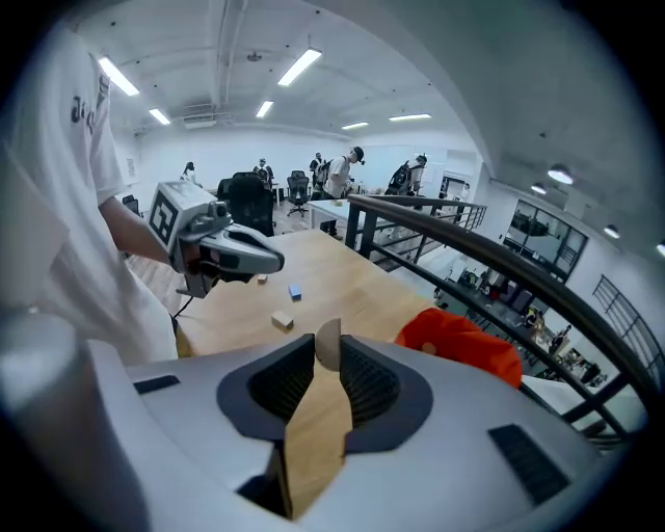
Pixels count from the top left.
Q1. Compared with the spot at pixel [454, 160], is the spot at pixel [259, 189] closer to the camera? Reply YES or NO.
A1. YES

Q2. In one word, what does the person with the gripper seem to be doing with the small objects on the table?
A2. Grasping

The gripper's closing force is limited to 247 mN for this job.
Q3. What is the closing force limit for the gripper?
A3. The closing force limit is 247 mN.

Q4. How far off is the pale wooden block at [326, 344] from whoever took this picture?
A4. 0.110 m, roughly.

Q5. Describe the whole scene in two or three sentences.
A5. A gripper is held over a light wooden table with a few small blocks and an orange-red cloth-like item on it, while a person in a white shirt holds another device on the left. Behind them is a bright white room with office chairs and several people. A dark railing on the right overlooks a lower floor.

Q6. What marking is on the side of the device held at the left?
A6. It has a black and white square marker pattern on it.

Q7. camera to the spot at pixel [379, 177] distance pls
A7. 5.142 m, roughly.

